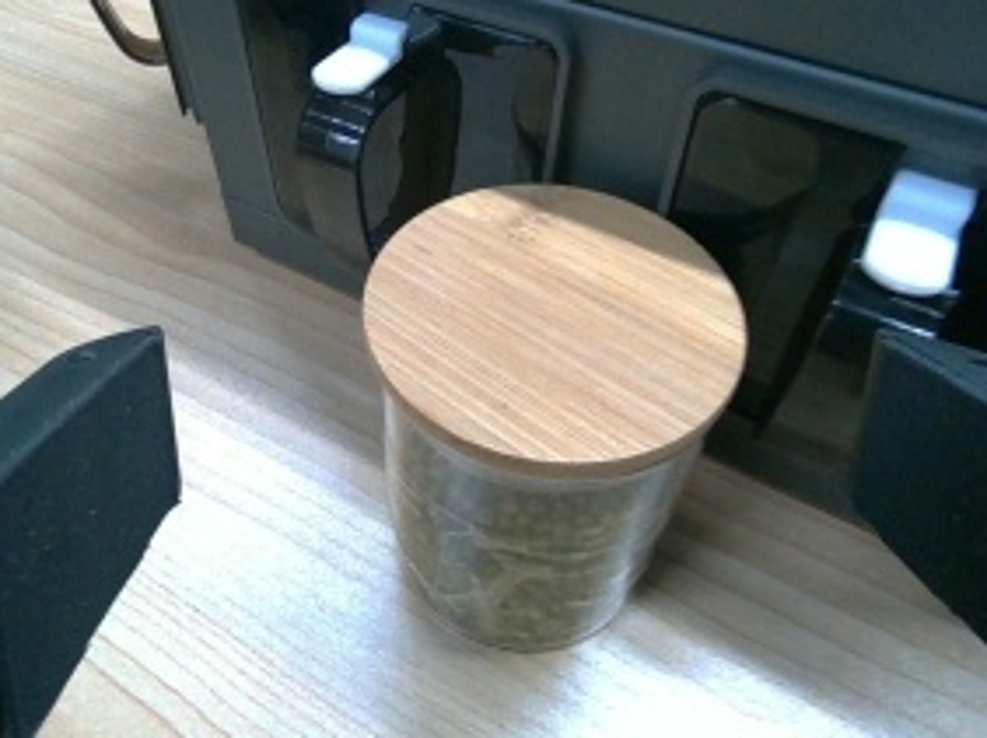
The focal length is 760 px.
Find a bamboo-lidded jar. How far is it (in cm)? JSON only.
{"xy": [554, 316], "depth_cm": 13.2}
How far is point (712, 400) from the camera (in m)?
0.12
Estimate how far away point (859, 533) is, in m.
0.19
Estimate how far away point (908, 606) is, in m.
0.18
